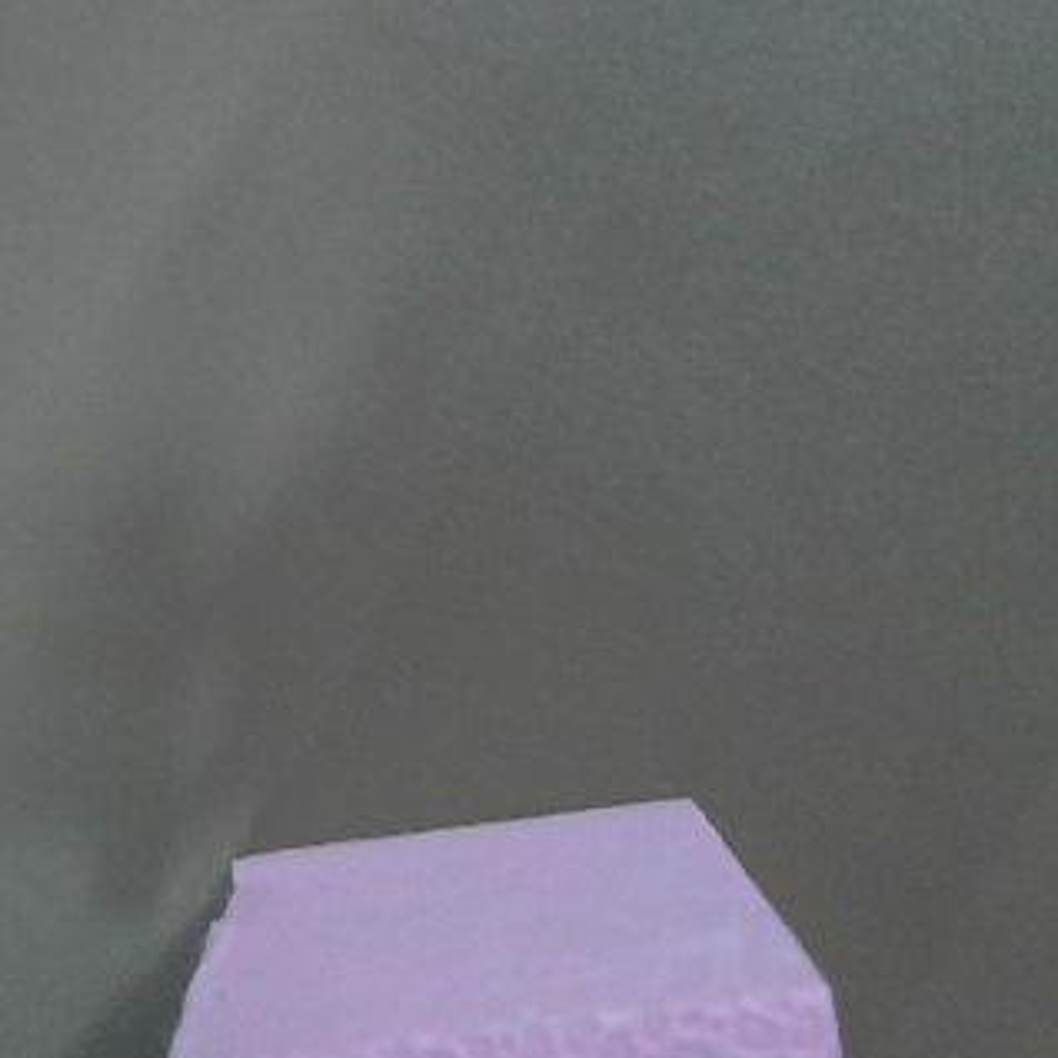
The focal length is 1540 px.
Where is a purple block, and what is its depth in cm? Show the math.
Position in the image: (573, 986)
Opposite edges: (194, 981), (823, 981)
Size in the image = 823 - 194 = 629 px
Physical size ≈ 5.9 cm
Depth = focal length * physical size / size in the image = 1540 * 5.9 / 629 = 14.4 cm
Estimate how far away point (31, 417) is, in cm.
20.4
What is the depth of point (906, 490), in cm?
20.1
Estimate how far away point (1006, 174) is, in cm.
20.2
